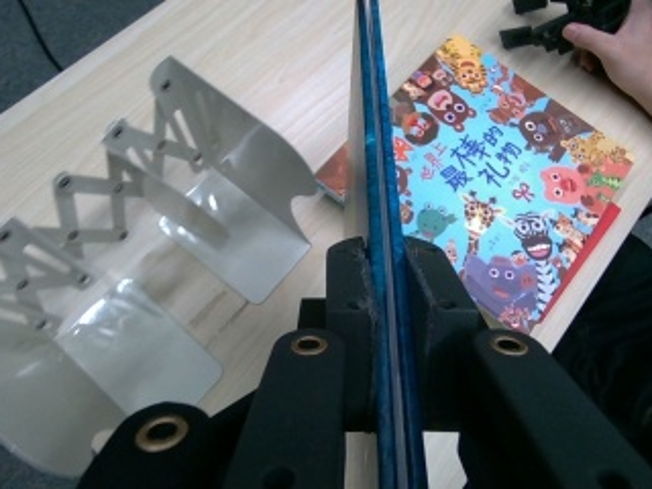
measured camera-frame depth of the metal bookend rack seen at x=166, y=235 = 45.3 centimeters
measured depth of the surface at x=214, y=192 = 46.9 centimeters
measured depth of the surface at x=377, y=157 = 12.2 centimeters
